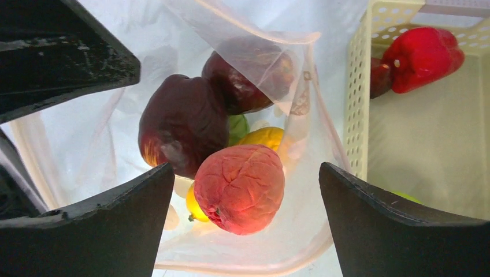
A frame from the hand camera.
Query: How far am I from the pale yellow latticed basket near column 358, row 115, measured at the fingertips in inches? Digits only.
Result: 7.6
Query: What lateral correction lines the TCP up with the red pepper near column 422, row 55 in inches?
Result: right by 7.9
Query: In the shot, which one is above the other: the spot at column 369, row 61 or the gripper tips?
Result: the spot at column 369, row 61
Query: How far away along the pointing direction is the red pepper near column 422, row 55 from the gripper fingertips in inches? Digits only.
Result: 6.8
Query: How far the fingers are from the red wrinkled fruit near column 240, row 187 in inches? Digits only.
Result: 0.6
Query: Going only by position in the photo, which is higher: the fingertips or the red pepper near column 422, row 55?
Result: the red pepper near column 422, row 55
